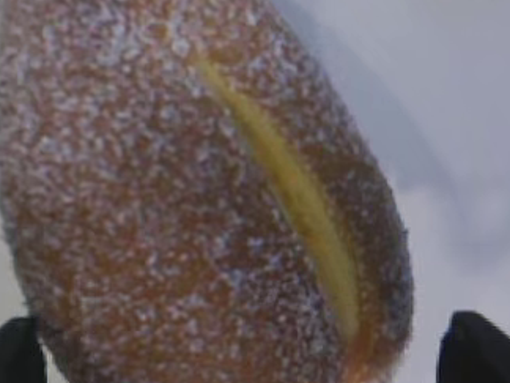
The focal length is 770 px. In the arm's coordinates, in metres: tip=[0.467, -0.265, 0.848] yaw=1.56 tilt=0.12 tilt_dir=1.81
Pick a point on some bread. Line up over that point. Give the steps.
Bread: pixel (197, 196)
Where the gripper would land: (239, 336)
Offset right in the image ≈ -0.006 m
Offset up in the image ≈ 0.025 m
Image right, in the arm's axes = (cos(yaw), sin(yaw)) = (cos(1.56), sin(1.56)) = (0.011, 1.000)
Image up, in the arm's axes = (-sin(yaw), cos(yaw)) = (-1.000, 0.011)
Move = offset right * image right + offset up * image up = -0.006 * (0.011, 1.000) + 0.025 * (-1.000, 0.011) = (-0.025, -0.006) m
Goal = tip + move = (0.467, -0.265) + (-0.025, -0.006) = (0.442, -0.271) m
Distance to move = sqrt((-0.025)^2 + (-0.006)^2) = 0.026 m
Lined up to begin with (within 0.02 m)? 0.026 >= 0.02, so no
